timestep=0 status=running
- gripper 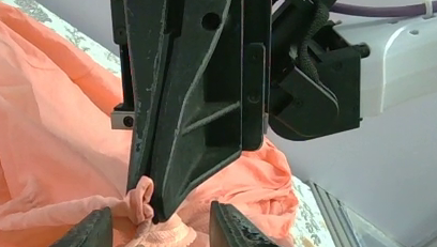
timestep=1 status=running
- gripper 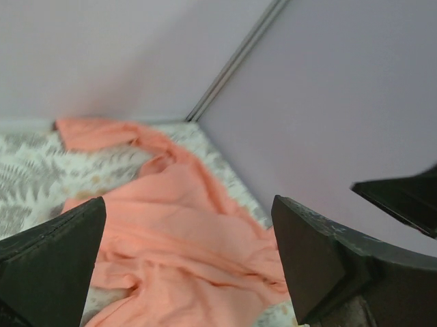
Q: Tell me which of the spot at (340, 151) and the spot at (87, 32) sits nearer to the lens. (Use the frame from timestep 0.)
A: That would be the spot at (87, 32).
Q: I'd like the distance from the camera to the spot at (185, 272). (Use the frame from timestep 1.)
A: Approximately 22.6 in.
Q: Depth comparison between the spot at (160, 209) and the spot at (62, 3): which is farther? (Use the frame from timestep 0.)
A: That would be the spot at (62, 3).
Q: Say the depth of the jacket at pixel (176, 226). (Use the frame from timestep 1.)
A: 23.5 in or so.
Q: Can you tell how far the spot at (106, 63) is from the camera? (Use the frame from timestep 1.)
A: 23.8 in, roughly.
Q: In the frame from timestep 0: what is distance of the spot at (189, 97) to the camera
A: I'd say 6.9 in.
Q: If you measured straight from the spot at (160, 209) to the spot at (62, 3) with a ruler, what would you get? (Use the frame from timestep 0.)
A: Best guess: 22.2 in.
